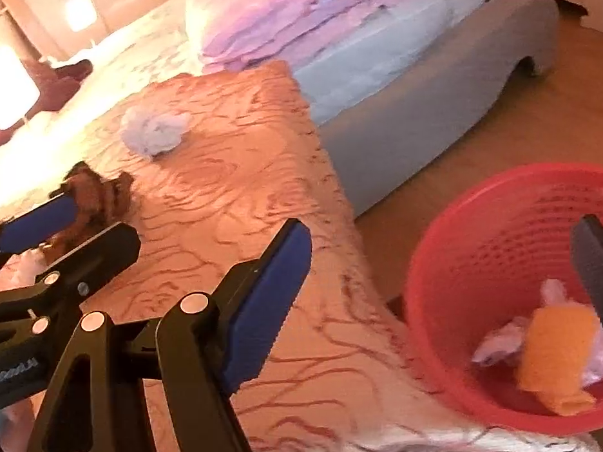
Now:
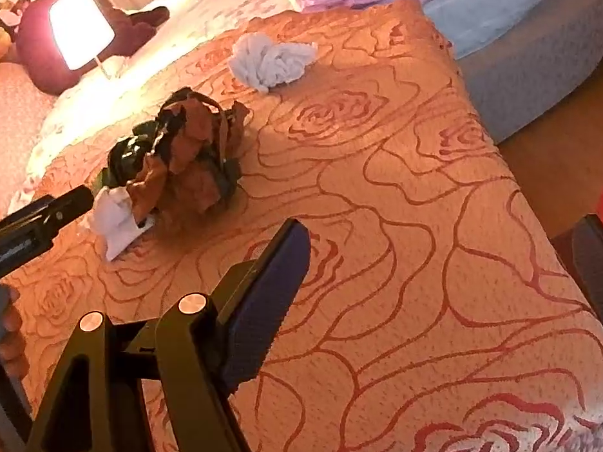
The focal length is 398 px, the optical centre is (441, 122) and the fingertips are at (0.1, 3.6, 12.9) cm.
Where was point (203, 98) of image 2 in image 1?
[91, 172]
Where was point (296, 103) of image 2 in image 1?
[171, 171]
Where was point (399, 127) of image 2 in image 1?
[241, 192]
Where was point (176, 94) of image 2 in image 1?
[74, 167]
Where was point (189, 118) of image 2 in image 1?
[79, 191]
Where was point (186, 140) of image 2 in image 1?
[79, 210]
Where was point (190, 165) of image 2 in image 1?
[83, 230]
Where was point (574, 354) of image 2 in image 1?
[347, 389]
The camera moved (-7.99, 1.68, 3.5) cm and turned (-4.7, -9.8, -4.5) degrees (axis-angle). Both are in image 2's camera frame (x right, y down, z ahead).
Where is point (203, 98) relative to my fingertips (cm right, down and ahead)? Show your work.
In image 1: (91, 172)
Lens distortion: too large to triangulate
Depth by eye ≈ 26.1 cm
Right of the camera ≈ -17.9 cm
Down from the camera ≈ -1.8 cm
Offset = (right, down, depth) − fingertips = (-17.9, -1.8, 26.1) − (0.1, 3.6, 12.9) = (-18.0, -5.4, 13.2) cm
Between the fingers? no
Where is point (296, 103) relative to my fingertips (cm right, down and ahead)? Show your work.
In image 1: (171, 171)
Lens distortion: too large to triangulate
Depth by eye ≈ 32.4 cm
Right of the camera ≈ -12.4 cm
Down from the camera ≈ -1.6 cm
Offset = (right, down, depth) − fingertips = (-12.4, -1.6, 32.4) − (0.1, 3.6, 12.9) = (-12.5, -5.2, 19.5) cm
Between the fingers? no
